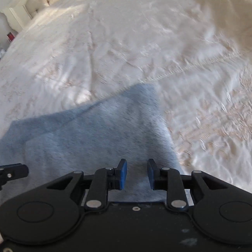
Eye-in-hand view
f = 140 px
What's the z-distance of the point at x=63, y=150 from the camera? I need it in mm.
225 mm
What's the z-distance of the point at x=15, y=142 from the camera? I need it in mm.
262 mm
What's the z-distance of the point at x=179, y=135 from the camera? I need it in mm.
194 mm
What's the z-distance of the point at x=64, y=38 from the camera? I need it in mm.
441 mm
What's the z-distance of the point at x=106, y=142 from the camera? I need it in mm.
211 mm
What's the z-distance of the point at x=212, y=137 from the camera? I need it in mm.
178 mm
